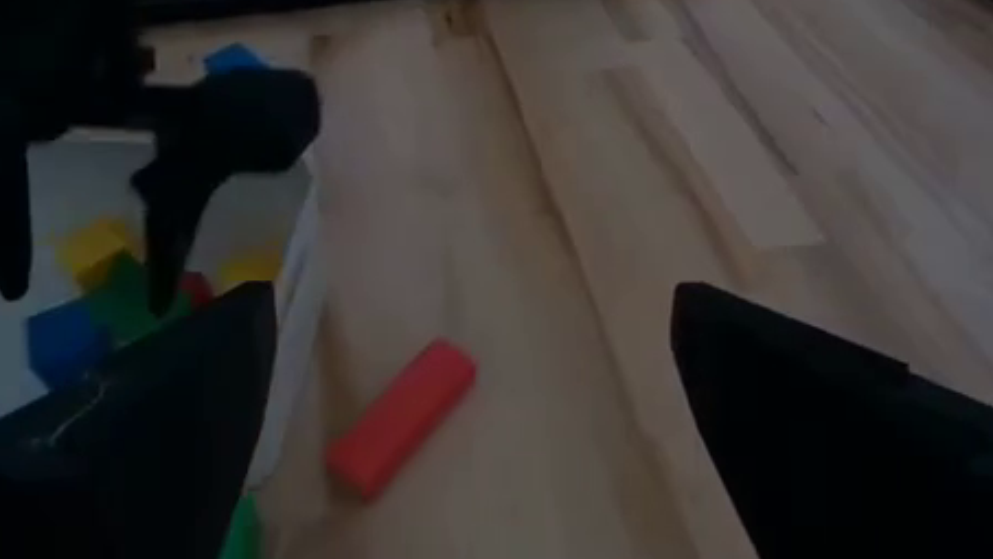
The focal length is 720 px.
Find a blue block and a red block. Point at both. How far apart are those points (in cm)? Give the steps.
Blue block: pixel (66, 338), depth ≈ 32.2 cm
Red block: pixel (373, 448), depth ≈ 29.7 cm
Difference across the image ≈ 14.6 cm
Depth difference = 32.2 - 29.7 = 2.5 cm
Straight-line distance = √(difference across the image² + depth difference²) = √(14.6² + 2.5²) = 14.8 cm
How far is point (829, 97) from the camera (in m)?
0.469
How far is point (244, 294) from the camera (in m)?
0.098
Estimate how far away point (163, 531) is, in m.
0.070
